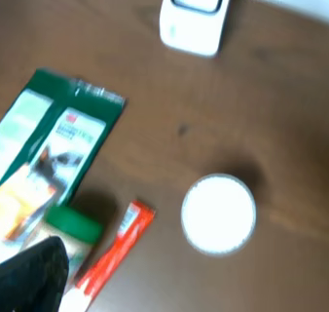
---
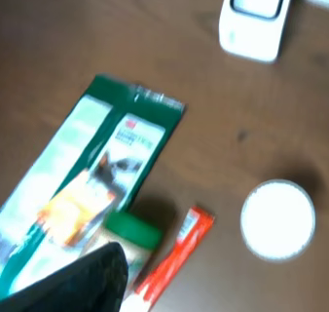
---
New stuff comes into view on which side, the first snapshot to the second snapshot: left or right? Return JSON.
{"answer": "left"}
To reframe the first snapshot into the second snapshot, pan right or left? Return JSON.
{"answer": "left"}
